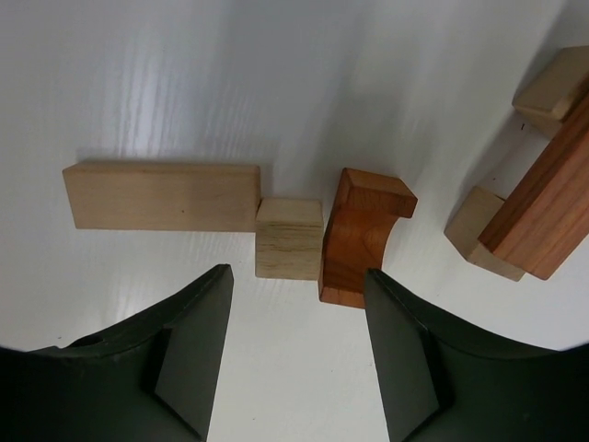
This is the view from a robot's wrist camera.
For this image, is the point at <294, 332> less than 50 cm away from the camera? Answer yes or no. Yes
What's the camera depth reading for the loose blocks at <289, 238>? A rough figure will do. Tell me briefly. The loose blocks at <289, 238> sit about 16 cm away.
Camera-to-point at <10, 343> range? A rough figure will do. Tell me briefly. 22 cm, roughly.
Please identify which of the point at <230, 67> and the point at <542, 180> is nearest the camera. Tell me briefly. Going with the point at <542, 180>.
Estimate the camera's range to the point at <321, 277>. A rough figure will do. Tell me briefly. Around 18 cm.
